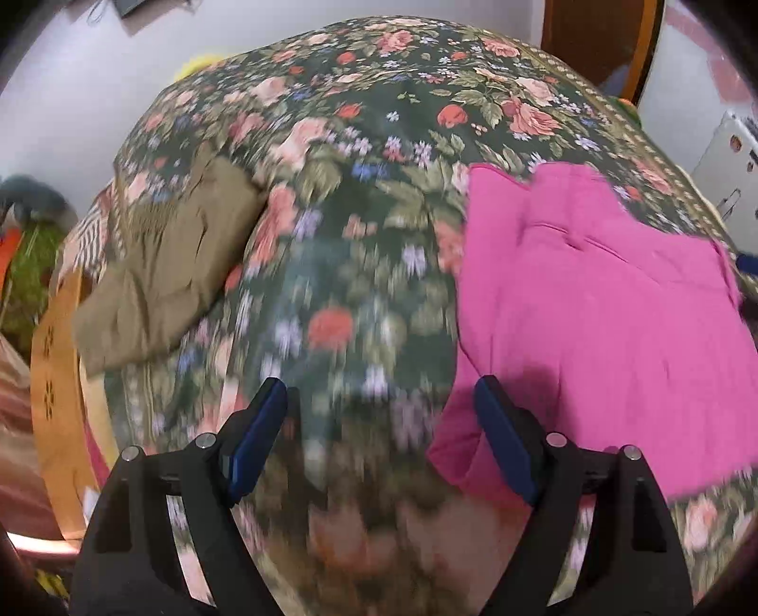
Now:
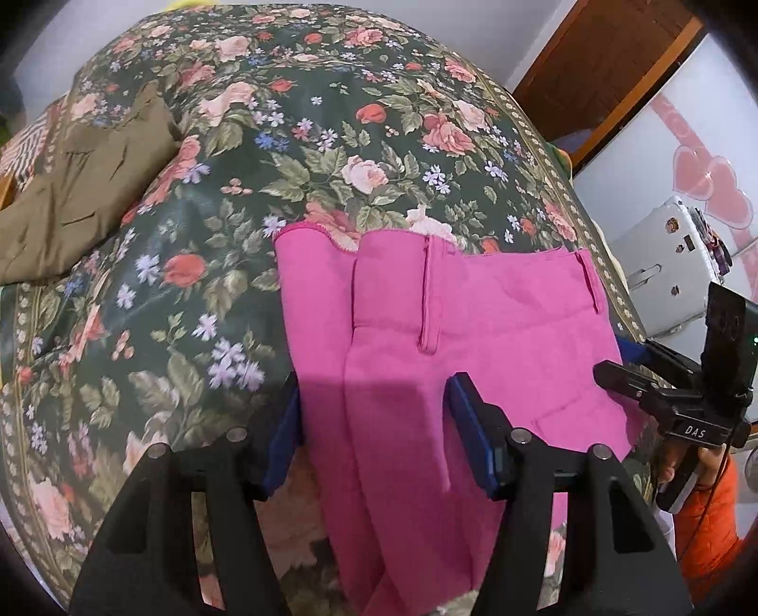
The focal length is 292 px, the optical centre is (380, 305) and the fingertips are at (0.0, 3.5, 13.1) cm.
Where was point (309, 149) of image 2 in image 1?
[409, 168]
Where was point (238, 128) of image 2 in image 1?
[331, 165]
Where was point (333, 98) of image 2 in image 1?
[407, 109]
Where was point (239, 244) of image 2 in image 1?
[384, 286]
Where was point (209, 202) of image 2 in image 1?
[332, 249]
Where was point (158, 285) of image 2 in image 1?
[306, 348]
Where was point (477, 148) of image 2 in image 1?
[560, 123]
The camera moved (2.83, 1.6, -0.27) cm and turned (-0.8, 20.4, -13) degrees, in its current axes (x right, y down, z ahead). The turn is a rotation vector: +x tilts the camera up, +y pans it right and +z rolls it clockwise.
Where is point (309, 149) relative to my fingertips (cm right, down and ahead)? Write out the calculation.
Match in image 1: (409, 168)
Lens distortion: too large to triangulate
Depth ≈ 19.1 cm
Right of the camera ≈ -5.3 cm
Down from the camera ≈ -11.6 cm
From the fingertips = (right, down, depth) - fingertips = (-5.3, -11.6, 19.1) - (0.0, 3.5, 13.1) = (-5.3, -15.1, 6.0) cm
Between the fingers? no
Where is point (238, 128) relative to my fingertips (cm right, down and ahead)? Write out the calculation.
Match in image 1: (331, 165)
Lens distortion: too large to triangulate
Depth ≈ 15.4 cm
Right of the camera ≈ -9.6 cm
Down from the camera ≈ -12.0 cm
From the fingertips = (right, down, depth) - fingertips = (-9.6, -12.0, 15.4) - (0.0, 3.5, 13.1) = (-9.6, -15.5, 2.3) cm
Between the fingers? no
